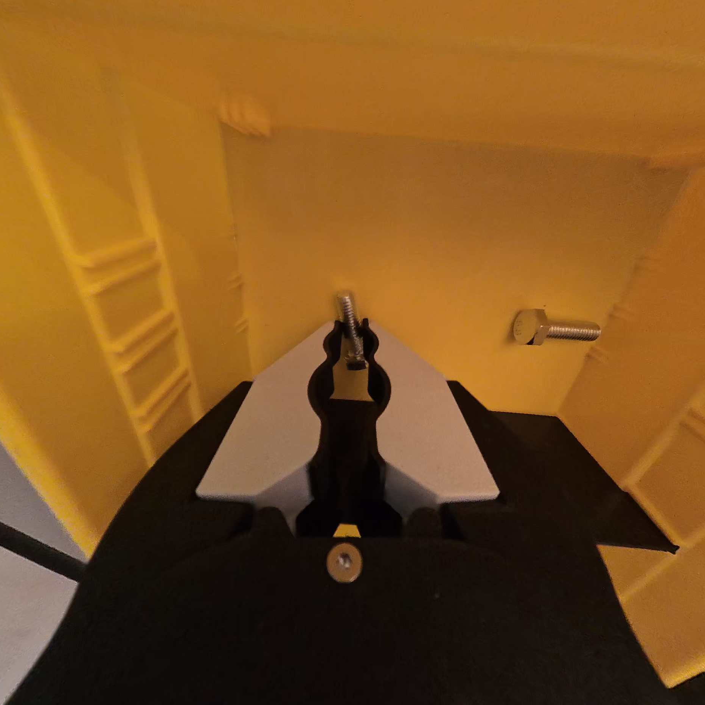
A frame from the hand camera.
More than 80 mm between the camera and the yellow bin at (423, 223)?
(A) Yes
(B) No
A
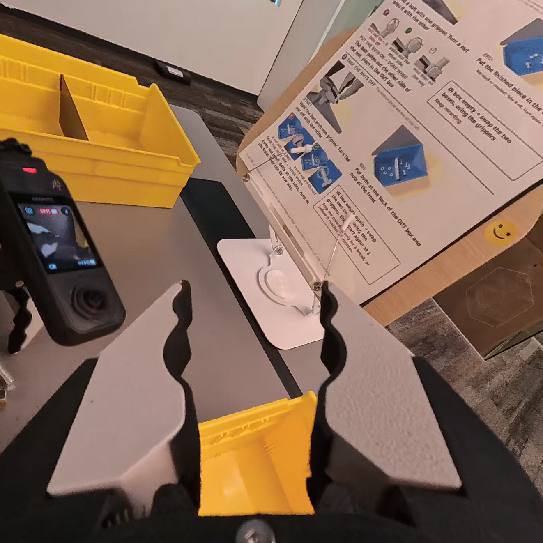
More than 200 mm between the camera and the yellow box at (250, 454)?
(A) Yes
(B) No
A
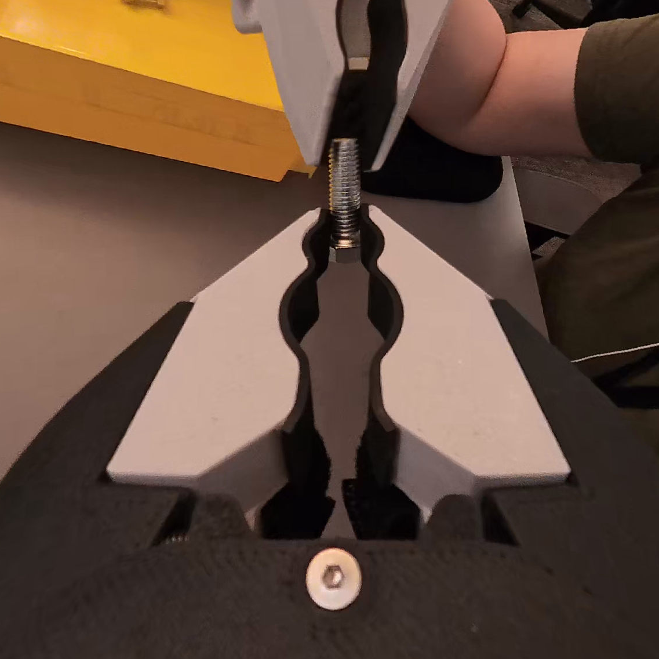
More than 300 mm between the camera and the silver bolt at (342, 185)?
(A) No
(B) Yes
A
